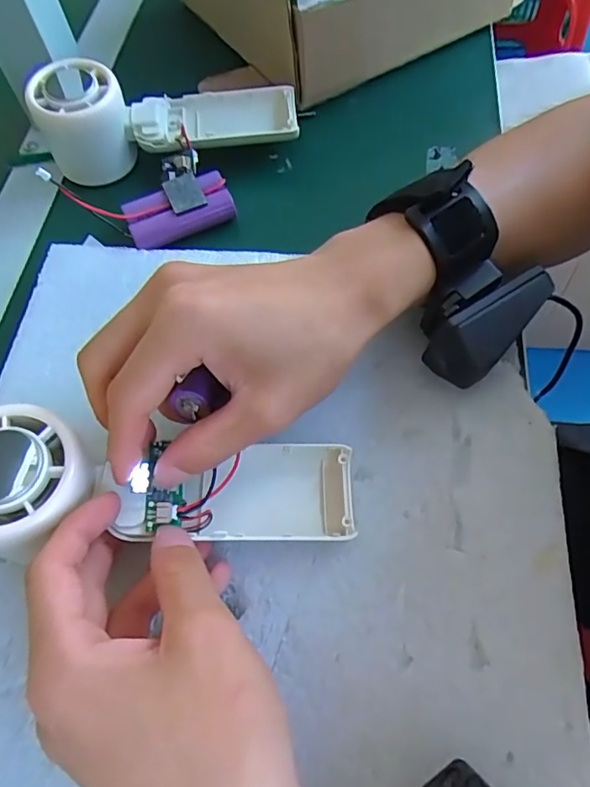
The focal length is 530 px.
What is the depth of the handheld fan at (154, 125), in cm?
34.4
